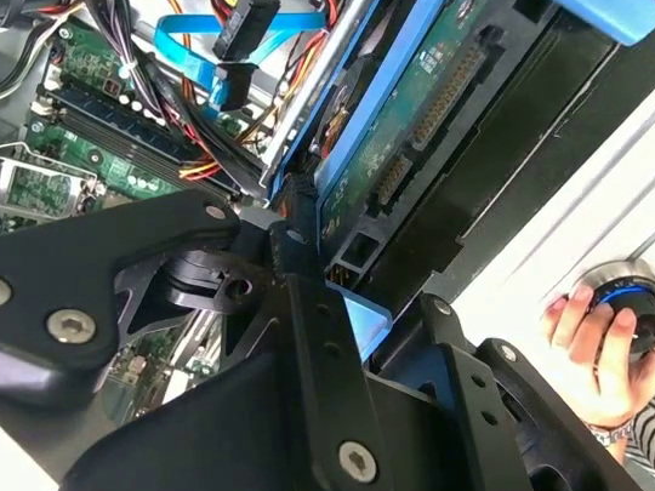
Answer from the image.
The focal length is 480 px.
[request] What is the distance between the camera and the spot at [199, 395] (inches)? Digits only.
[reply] 2.7
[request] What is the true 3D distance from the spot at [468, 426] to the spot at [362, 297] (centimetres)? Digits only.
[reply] 4.6
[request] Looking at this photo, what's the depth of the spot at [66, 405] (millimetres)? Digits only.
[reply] 63
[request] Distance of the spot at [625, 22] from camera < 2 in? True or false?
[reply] False.
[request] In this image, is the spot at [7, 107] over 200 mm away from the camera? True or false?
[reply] True.
